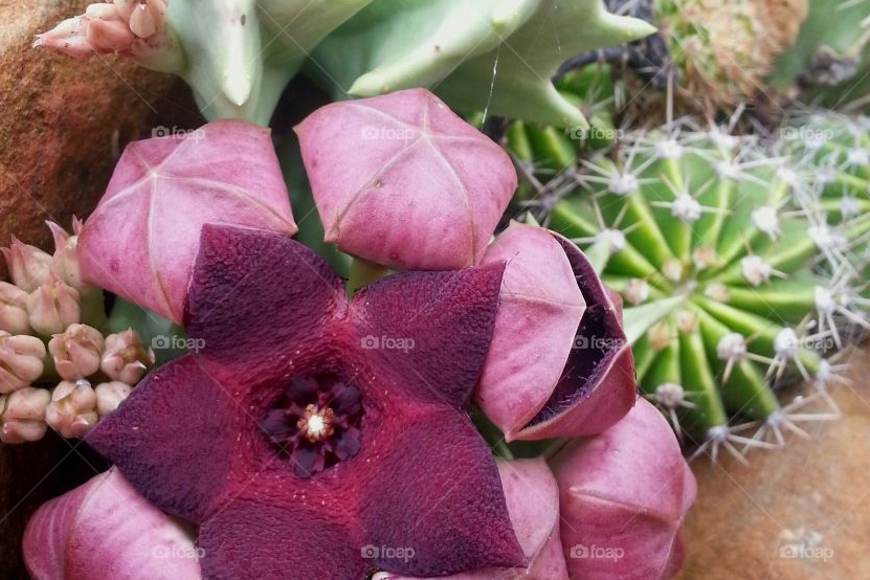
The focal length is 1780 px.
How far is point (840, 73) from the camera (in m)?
0.280
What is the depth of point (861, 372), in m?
0.278
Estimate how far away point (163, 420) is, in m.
0.200
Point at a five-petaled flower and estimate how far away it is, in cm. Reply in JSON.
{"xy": [317, 433], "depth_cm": 20.8}
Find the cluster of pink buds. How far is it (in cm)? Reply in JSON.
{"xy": [361, 454], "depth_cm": 20.7}
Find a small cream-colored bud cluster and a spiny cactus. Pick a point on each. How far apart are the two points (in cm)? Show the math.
Small cream-colored bud cluster: at (51, 344), depth ~ 21.2 cm
Spiny cactus: at (713, 273), depth ~ 25.7 cm
Offset across the image ~ 8.8 cm
Depth offset = 25.7 - 21.2 = 4.5 cm
Total distance = sqrt(offset across the image**2 + depth offset**2) = sqrt(8.8**2 + 4.5**2) = 9.9 cm
